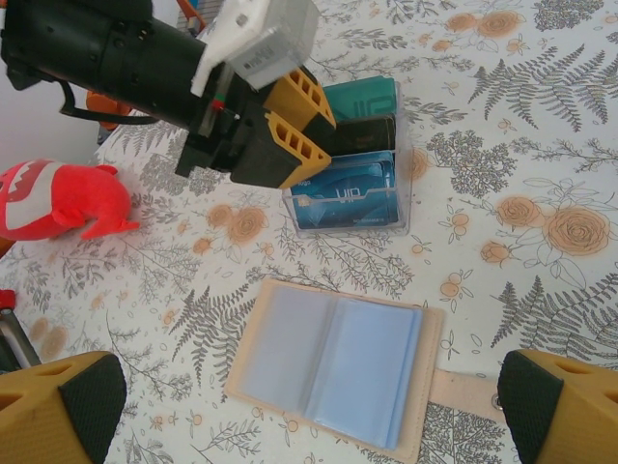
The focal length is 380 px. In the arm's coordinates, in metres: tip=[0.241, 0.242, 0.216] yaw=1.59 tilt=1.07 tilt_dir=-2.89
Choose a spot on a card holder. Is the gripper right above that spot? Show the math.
Card holder: pixel (333, 362)
Where the gripper would land: (431, 432)
Offset right in the picture ≈ -0.063 m
Offset up in the picture ≈ 0.049 m
Picture right, in the arm's axes = (cos(yaw), sin(yaw)) = (cos(1.59), sin(1.59)) = (-0.019, 1.000)
Picture up, in the arm's axes = (-sin(yaw), cos(yaw)) = (-1.000, -0.019)
Move = offset right · picture right + offset up · picture up = -0.063 · (-0.019, 1.000) + 0.049 · (-1.000, -0.019) = (-0.048, -0.064) m
Target = tip + move = (0.241, 0.242) + (-0.048, -0.064) = (0.193, 0.178) m
Length of the move = √((-0.048)² + (-0.064)²) = 0.080 m
Lined up (within 0.02 m)? 0.080 ≥ 0.02, so no
